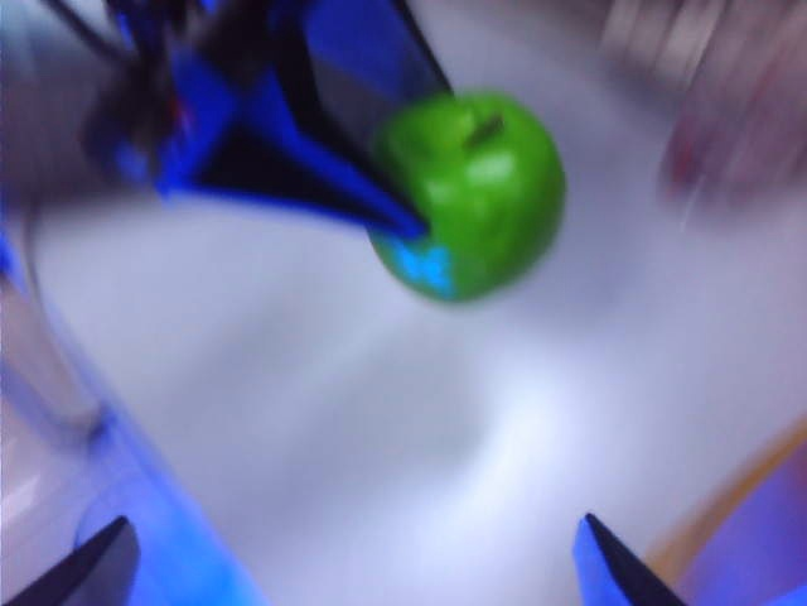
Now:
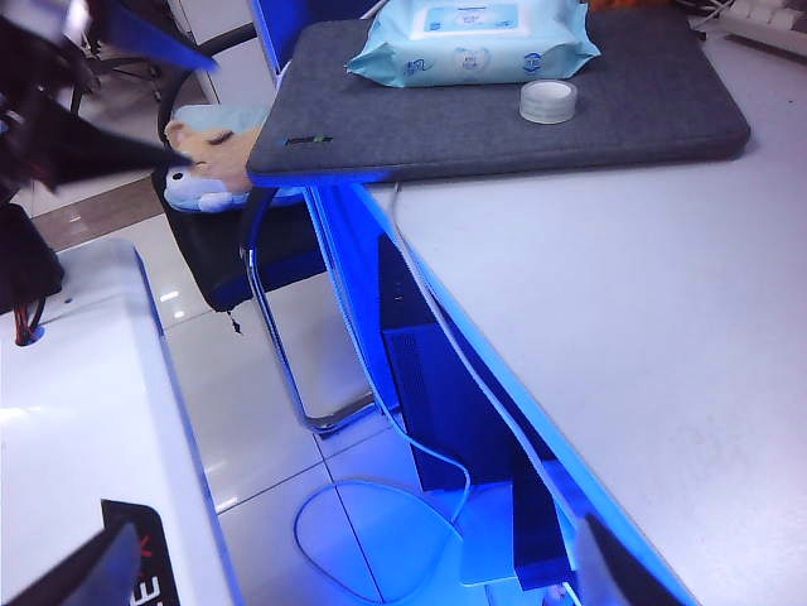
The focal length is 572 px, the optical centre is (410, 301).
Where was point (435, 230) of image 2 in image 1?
[97, 298]
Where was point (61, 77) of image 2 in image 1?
moved
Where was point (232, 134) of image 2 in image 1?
out of view
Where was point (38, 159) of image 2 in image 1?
moved
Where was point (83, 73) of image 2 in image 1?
moved
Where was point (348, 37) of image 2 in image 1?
out of view
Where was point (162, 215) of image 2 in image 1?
out of view
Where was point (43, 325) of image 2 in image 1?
out of view
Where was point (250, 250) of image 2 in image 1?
out of view
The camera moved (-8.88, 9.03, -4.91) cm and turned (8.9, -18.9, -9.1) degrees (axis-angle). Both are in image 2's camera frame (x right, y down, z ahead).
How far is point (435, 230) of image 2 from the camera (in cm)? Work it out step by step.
In image 1: (97, 298)
Lens distortion: small
With the camera's turn undone = (97, 298) rotated by (-8.9, 18.9, 9.1) degrees = (307, 353)
Parallax in x = 307 − 435 = -128 px
Pixels from centre = 307 − 410 = -103 px
Depth = (focal length × move right − pixels from centre × move ahead) ÷ parallax = (572 × (-8.88) − (-103) × (-4.91)) ÷ (-128) = (-5079.36 − 505.73) ÷ (-128) = -5585.09 ÷ (-128) = 43.6 cm
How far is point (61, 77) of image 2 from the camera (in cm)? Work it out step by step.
In image 1: it moved, so can't triangulate
Estimated depth ≈ 33.0 cm
